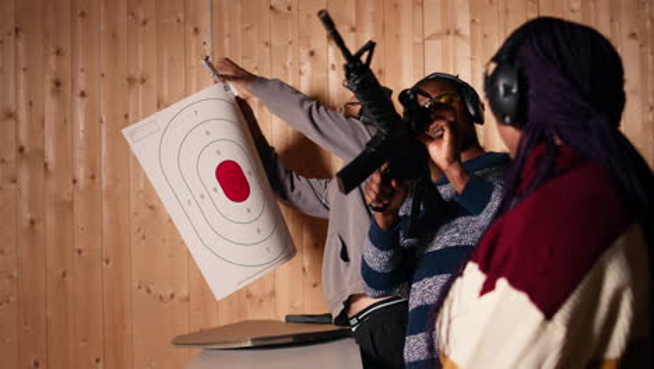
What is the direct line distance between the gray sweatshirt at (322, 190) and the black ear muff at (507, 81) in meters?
1.37 metres
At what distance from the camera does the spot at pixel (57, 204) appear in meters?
3.56 metres
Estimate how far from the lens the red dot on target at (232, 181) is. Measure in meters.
3.10 metres
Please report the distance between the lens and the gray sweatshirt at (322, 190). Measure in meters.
3.19 metres
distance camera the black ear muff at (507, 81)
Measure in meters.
1.89 metres
